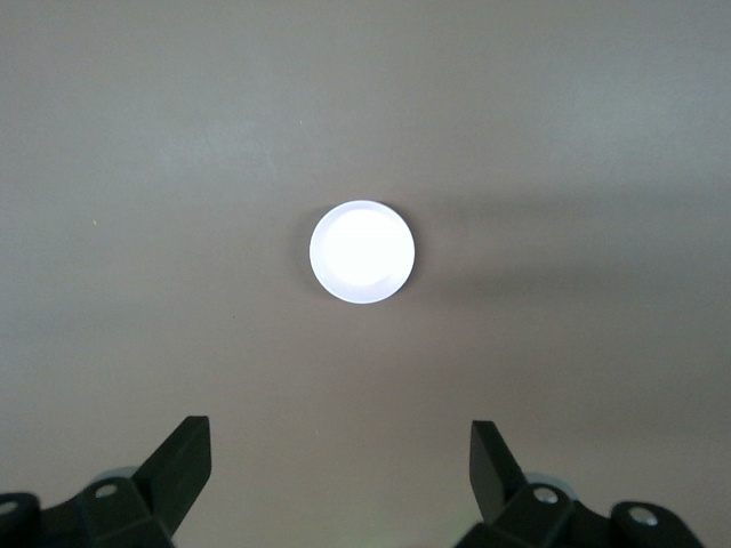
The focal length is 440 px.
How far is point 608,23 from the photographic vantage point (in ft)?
1.588

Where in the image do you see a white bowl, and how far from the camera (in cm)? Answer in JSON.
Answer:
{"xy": [362, 250], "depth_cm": 54.3}

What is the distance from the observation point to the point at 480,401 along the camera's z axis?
22.88 inches

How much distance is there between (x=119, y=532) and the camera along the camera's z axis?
0.290 feet

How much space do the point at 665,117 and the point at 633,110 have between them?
38 millimetres

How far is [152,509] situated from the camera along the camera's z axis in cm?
11.5

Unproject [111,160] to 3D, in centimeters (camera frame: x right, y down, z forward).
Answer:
(-31.0, -14.3, 52.8)

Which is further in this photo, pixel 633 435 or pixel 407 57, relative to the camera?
pixel 633 435

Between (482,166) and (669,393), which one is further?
(669,393)

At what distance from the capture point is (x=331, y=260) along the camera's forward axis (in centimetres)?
54.5

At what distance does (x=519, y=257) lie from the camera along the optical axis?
0.541 metres

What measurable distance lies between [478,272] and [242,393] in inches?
13.59

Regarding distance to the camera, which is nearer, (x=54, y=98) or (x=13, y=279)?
(x=54, y=98)

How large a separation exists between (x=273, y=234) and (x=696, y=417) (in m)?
0.596

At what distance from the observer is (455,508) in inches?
24.24

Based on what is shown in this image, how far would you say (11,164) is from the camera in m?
0.532

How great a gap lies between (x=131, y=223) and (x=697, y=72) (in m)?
0.683

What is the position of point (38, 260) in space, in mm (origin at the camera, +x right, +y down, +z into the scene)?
(-420, -23, 557)
